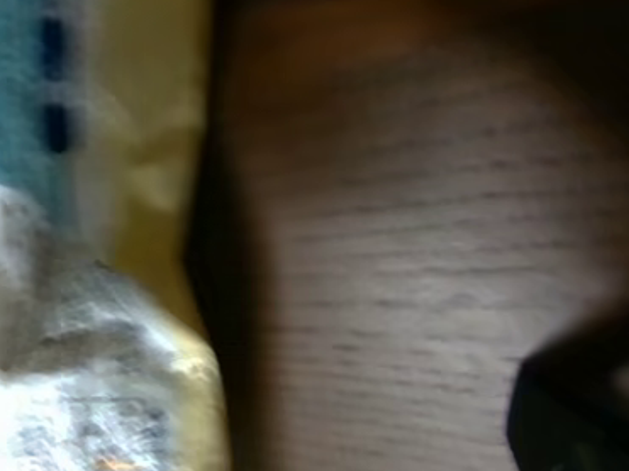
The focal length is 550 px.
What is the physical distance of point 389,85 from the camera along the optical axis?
0.290ft

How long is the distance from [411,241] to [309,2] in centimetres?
4.3

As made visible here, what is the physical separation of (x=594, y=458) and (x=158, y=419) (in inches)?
2.84

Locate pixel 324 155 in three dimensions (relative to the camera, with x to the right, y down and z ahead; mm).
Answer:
(1, -14, 97)

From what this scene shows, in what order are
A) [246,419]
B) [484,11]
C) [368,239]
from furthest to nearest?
1. [246,419]
2. [368,239]
3. [484,11]

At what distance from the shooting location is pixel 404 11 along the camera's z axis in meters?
0.083

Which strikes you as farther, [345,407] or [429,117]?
[345,407]

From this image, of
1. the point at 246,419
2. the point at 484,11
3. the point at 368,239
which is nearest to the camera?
the point at 484,11

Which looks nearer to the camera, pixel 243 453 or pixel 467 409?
pixel 467 409

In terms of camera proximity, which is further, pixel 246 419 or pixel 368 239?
pixel 246 419

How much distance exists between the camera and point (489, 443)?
108 mm

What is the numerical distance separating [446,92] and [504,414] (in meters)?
0.058

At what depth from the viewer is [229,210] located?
10.9 cm

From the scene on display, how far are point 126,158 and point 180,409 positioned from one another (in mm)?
50

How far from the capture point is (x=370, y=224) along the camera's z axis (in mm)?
99

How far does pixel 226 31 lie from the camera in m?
0.094

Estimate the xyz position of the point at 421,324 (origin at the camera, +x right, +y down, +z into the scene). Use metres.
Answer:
(0.019, 0.016, 0.103)

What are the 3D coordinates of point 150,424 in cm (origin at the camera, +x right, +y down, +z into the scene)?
(-3.2, 3.8, 10.5)

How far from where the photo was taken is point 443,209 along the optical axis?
0.093 m

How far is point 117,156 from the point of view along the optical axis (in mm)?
88

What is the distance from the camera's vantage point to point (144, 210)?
0.096 metres

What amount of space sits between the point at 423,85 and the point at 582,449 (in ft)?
0.187

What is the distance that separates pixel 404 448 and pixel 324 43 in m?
0.081
